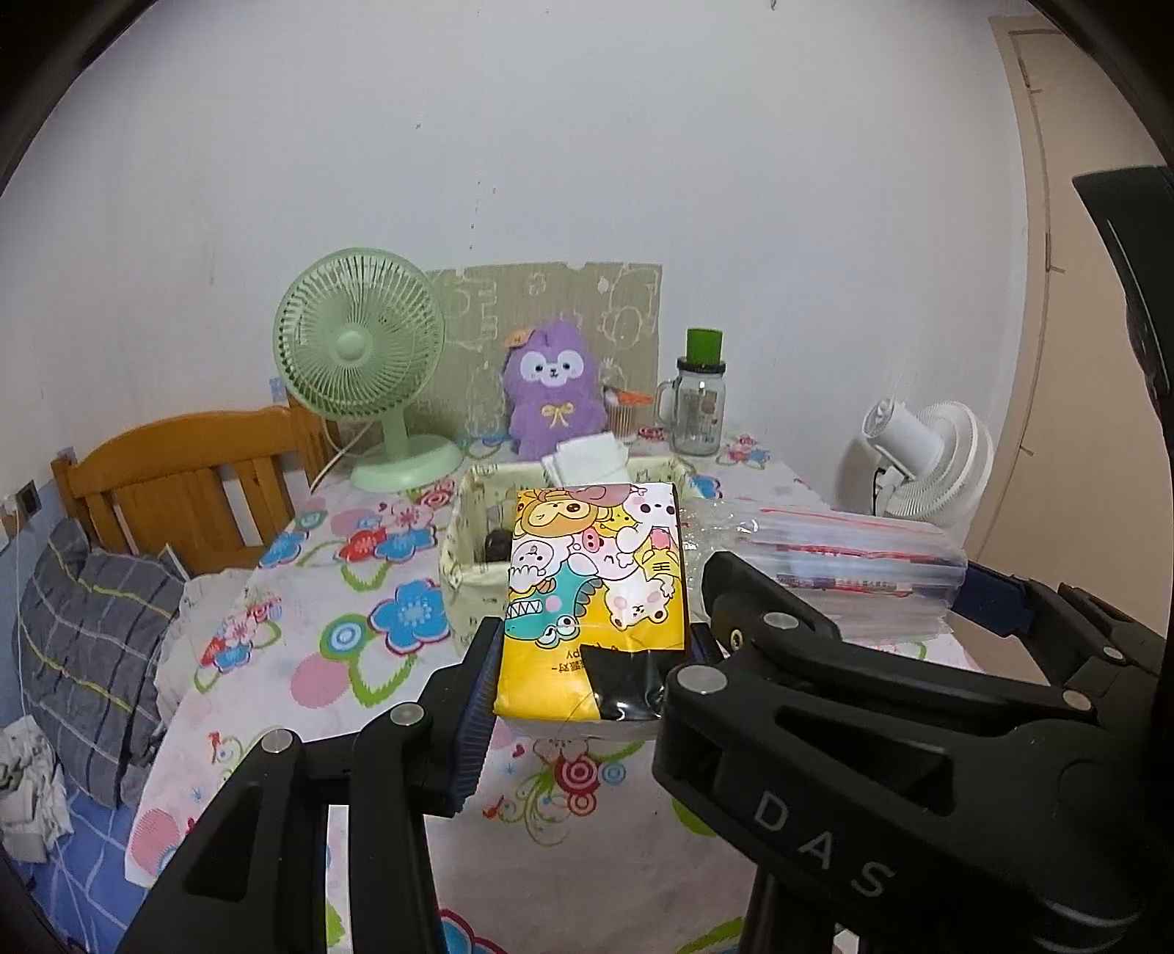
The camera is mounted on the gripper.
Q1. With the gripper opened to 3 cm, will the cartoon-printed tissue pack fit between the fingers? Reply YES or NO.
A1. NO

